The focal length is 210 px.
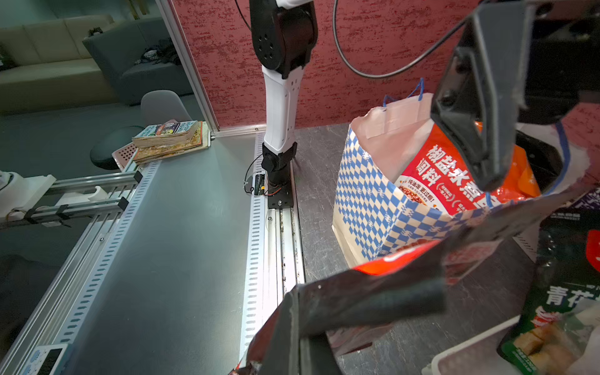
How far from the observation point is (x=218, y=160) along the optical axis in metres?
0.729

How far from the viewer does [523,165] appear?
305 mm

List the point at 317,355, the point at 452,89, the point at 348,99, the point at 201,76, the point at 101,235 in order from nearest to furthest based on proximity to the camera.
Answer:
1. the point at 317,355
2. the point at 452,89
3. the point at 101,235
4. the point at 201,76
5. the point at 348,99

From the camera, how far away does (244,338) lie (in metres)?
0.400

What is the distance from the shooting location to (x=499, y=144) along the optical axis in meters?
0.094

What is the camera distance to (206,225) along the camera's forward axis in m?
0.566

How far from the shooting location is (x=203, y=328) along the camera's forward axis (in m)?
0.415

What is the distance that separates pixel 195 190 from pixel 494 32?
0.692 metres

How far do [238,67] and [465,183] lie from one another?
2.293ft

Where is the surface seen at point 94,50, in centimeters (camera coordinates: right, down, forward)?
(-229.6, -142.6, 227.2)

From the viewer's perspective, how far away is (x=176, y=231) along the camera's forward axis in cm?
56.1

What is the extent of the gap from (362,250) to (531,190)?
9.71 inches

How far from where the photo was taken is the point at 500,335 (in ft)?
1.215

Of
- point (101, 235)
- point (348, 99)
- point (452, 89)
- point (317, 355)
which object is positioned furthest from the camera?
point (348, 99)

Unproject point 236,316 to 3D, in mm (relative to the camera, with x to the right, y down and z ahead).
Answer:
(-128, 240, 425)

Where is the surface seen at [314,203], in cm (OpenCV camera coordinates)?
(4.0, 4.0, 58.7)

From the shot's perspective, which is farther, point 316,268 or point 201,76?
point 201,76

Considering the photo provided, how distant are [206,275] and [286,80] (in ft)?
1.389

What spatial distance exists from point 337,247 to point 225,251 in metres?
0.271

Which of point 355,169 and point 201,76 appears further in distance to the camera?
point 201,76

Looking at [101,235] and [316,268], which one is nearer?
[316,268]

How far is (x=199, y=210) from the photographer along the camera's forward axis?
598 mm
